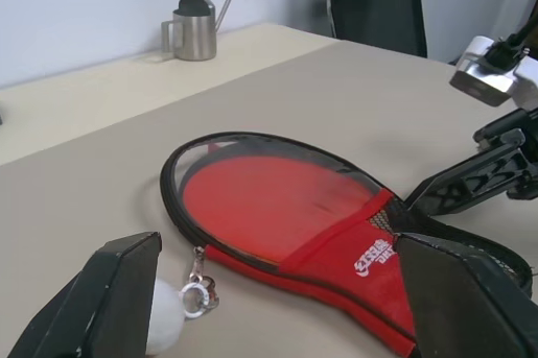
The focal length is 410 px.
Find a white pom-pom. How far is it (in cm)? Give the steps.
Pixel: (167, 315)
Edges: (163, 350), (171, 287)
Size in pixels = sqrt((171 - 163)^2 + (350 - 287)^2) = 64 px
Physical size: about 3.3 cm
Distance = focal length * physical size / size in pixels = 410 * 3.3 / 64 = 21.1 cm
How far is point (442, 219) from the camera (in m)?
0.324
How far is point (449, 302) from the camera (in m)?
0.079
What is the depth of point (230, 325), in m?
0.234
